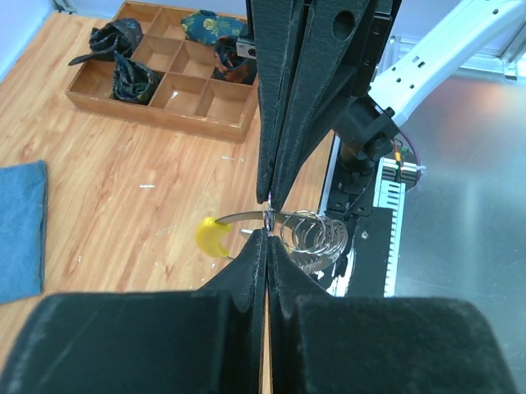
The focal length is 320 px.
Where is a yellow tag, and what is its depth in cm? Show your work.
Position in the image: (210, 233)
Opposite edges: (195, 235), (222, 238)
Span in the image = sqrt((222 - 195)**2 + (238 - 235)**2) = 27 px
True span ~ 1.6 cm
Distance from the camera = focal length * true span / span in the image = 320 * 1.6 / 27 = 19.0 cm
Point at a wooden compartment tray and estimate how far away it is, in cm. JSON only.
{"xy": [194, 103], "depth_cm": 62.0}
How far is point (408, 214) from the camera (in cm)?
51.4
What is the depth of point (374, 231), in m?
0.503
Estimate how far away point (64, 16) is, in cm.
75.0
